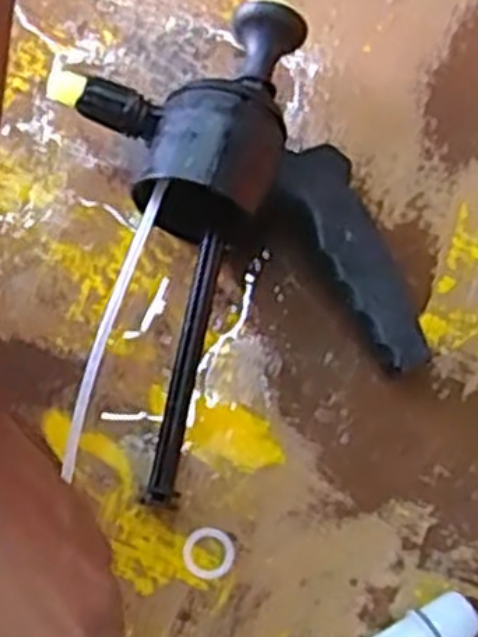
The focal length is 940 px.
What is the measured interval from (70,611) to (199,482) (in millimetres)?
218

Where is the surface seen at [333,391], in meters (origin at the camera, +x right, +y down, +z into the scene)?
(0.051, 0.041, 0.517)

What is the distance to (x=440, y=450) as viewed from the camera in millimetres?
512

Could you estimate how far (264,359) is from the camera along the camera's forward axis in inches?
20.34

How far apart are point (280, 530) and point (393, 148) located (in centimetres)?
22.9

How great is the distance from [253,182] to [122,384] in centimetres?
12.5

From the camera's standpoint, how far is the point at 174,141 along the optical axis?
480 millimetres

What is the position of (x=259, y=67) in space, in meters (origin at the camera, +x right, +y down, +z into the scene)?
(0.009, -0.131, 0.525)

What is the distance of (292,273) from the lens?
0.523 metres

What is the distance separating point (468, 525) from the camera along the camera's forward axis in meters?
0.500

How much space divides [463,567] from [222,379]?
0.531 ft

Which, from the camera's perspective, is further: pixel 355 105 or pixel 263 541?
pixel 355 105

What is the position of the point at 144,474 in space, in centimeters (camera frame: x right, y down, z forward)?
(-5.0, 8.2, 48.6)

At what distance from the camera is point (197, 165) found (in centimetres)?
47.3

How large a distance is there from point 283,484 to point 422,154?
20.8 cm

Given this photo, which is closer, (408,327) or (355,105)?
(408,327)

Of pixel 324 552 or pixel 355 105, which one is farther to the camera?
pixel 355 105

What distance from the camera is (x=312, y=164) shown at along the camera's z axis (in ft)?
1.693

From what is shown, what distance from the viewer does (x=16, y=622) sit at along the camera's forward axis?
0.271m

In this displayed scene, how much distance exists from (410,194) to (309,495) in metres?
0.183

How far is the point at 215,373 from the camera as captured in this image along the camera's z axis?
0.511 meters
